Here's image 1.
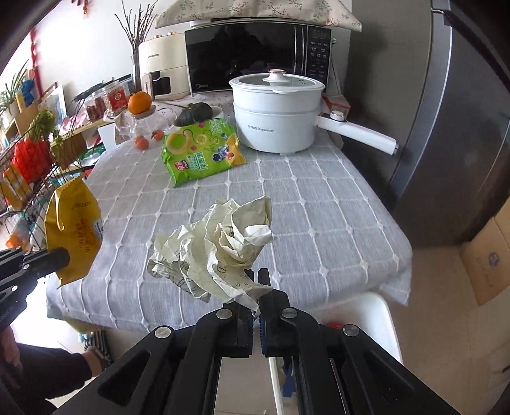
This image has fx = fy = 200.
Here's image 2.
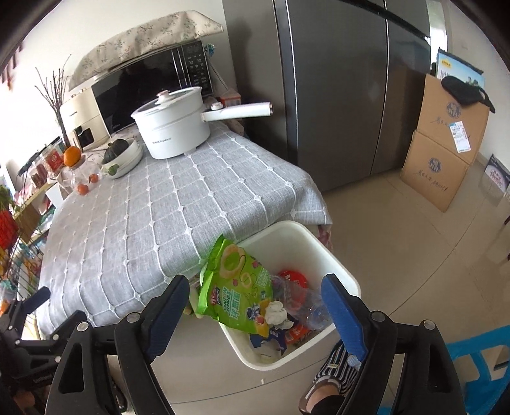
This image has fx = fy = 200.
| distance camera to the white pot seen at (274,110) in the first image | 15.3 inches. |
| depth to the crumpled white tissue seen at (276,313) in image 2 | 13.4 inches. |
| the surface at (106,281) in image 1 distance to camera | 9.7 inches. |
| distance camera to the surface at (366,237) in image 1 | 12.0 inches. |
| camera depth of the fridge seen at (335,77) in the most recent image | 18.2 inches. |
